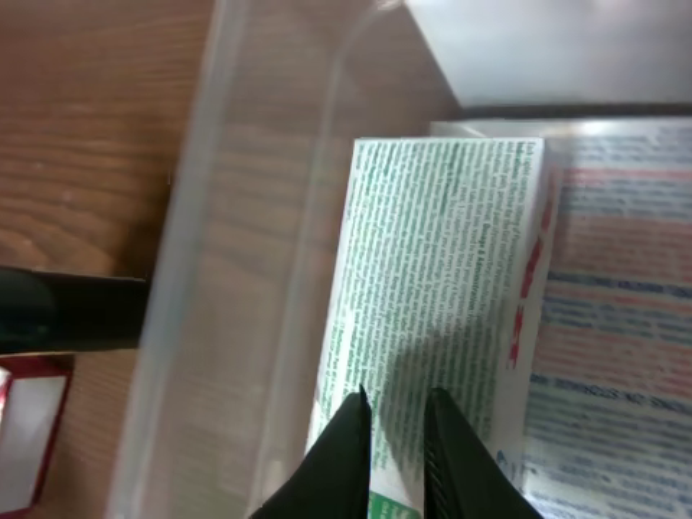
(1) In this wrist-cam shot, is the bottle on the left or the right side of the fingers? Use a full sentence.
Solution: Compared with the jaws, the bottle is off to the left.
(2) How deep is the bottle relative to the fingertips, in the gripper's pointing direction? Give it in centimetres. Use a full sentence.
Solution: Projected onto the approach axis, the distance from the fingertips to the bottle comes to 6.8 cm.
